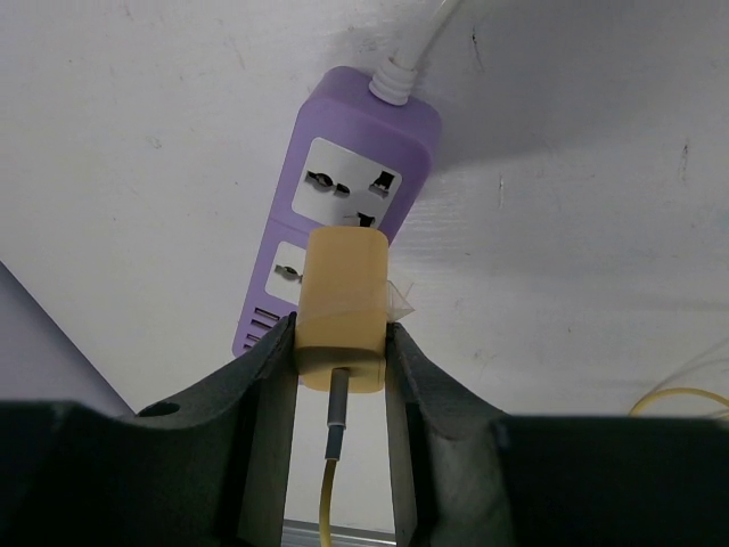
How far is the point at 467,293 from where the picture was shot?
0.714 ft

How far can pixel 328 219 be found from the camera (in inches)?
6.65

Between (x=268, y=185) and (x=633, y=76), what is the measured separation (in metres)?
0.145

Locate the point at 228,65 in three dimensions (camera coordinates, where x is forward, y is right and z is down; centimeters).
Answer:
(16.9, -5.1, -8.0)

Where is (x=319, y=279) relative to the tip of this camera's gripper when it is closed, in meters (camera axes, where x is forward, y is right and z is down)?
(-0.006, -0.008, -0.017)

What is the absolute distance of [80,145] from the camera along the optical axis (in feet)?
0.680

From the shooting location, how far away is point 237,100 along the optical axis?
6.99 inches

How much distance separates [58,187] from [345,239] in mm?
173

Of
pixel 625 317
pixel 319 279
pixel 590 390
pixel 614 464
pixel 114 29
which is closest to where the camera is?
pixel 614 464

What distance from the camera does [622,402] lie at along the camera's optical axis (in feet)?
0.807

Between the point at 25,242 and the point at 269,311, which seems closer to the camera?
the point at 269,311

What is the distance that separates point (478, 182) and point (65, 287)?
0.262 meters

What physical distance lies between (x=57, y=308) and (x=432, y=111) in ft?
0.927

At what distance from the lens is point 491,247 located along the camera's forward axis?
0.198 m

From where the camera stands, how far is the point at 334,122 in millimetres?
144

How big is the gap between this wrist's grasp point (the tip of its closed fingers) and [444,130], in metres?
0.084

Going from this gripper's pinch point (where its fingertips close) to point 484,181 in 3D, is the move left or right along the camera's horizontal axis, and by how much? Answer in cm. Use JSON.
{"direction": "right", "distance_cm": 5.5}

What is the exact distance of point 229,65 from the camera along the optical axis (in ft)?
0.554

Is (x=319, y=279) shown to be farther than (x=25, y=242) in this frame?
No

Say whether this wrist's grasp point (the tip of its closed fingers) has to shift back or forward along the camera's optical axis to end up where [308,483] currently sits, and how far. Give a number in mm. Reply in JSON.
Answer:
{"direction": "back", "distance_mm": 90}

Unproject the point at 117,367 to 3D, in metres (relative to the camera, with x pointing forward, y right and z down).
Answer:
(0.334, -0.185, 0.069)

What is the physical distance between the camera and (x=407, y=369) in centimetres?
10.3

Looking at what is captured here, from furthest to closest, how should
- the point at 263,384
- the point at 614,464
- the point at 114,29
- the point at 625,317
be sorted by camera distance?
the point at 625,317 > the point at 114,29 > the point at 263,384 > the point at 614,464

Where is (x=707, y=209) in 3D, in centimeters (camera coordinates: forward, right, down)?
(16.7, 13.1, -2.6)

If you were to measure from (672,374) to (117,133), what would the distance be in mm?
293

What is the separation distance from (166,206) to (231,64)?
3.35 inches

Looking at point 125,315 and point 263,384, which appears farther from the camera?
point 125,315
